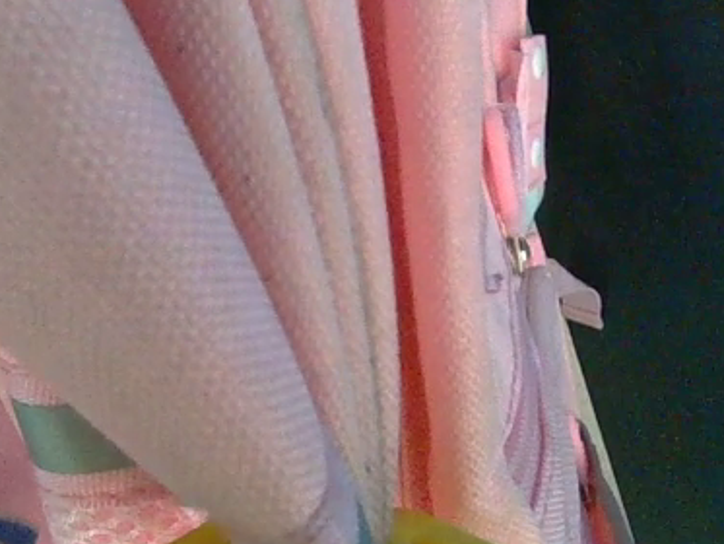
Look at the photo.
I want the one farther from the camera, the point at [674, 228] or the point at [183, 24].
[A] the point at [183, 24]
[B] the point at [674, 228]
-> B
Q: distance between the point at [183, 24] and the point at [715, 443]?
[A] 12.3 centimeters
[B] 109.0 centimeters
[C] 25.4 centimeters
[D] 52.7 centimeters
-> D
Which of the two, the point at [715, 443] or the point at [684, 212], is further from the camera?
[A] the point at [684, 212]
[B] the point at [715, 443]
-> B
